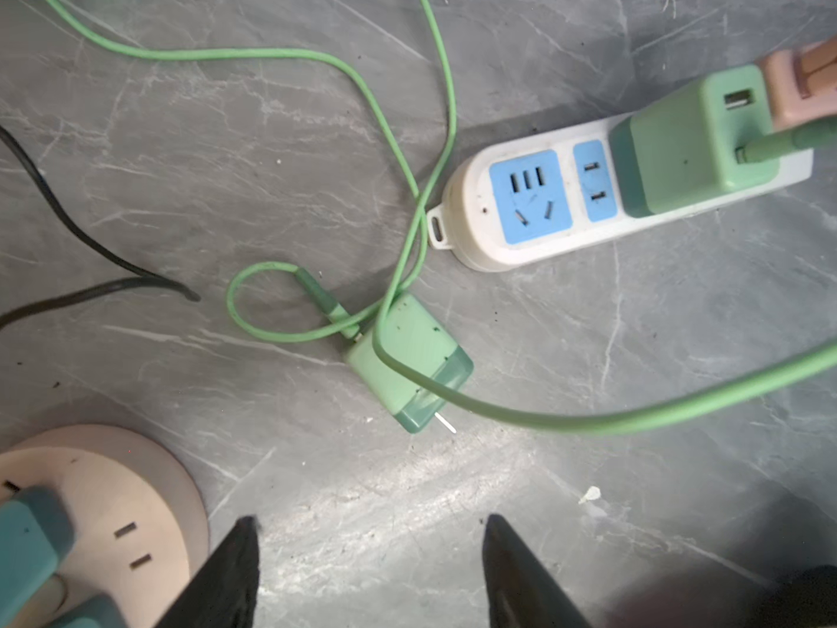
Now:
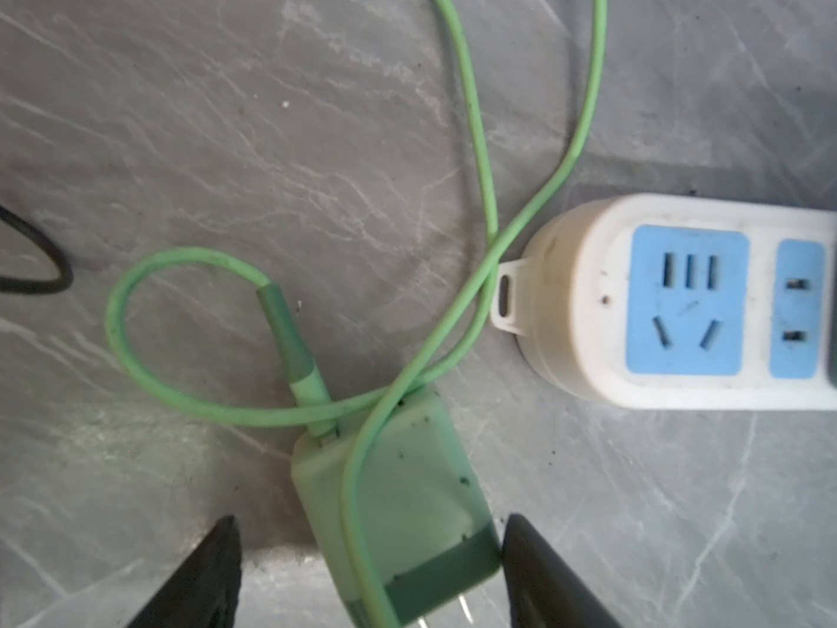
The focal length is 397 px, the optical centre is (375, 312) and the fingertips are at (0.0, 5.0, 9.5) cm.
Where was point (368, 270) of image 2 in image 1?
[354, 241]
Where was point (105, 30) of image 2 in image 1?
[168, 154]
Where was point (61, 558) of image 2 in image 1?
[230, 459]
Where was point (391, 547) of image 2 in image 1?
[409, 375]
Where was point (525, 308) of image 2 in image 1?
[450, 232]
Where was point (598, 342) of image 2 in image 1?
[488, 234]
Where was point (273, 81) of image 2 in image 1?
[268, 150]
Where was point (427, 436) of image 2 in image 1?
[408, 312]
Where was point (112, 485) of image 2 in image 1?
[246, 409]
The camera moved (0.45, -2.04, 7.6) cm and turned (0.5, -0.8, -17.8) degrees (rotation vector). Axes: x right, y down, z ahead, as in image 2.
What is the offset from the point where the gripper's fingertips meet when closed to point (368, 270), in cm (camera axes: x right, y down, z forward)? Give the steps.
Match in image 1: (354, 241)
Lens distortion: small, but non-square pixels can throw off triangulation
Depth by eye ≈ 11.6 cm
Right of the camera = (x - centre x) * depth / focal length = (368 - 375) * 11.6 / 397 = -0.2 cm
Down from the camera = (y - centre y) * depth / focal length = (270 - 312) * 11.6 / 397 = -1.2 cm
Offset = (right, down, depth) - fingertips = (-0.2, -1.2, 11.6) - (0.0, 5.0, 9.5) = (-0.2, -6.2, 2.1) cm
Between the fingers? no
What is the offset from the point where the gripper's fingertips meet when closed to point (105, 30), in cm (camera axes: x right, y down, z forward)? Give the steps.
Match in image 1: (168, 154)
Lens distortion: small
With the camera's turn undone = (168, 154) rotated by (-0.5, 0.8, 17.8) degrees = (233, 105)
Disparity in x = 233 - 105 = 128 px
Pixels from centre = 233 - 375 = -142 px
Depth = (focal length * move right - pixels from centre * move ahead) / disparity = (397 * 0.45 - (-142) * 7.6) / 128 = (178.65 - (-1079.2)) / 128 = 1257.85 / 128 = 9.8 cm
Right of the camera ≈ -6.7 cm
Down from the camera ≈ -6.6 cm
Offset = (right, down, depth) - fingertips = (-6.7, -6.6, 9.8) - (0.0, 5.0, 9.5) = (-6.7, -11.6, 0.3) cm
Between the fingers? no
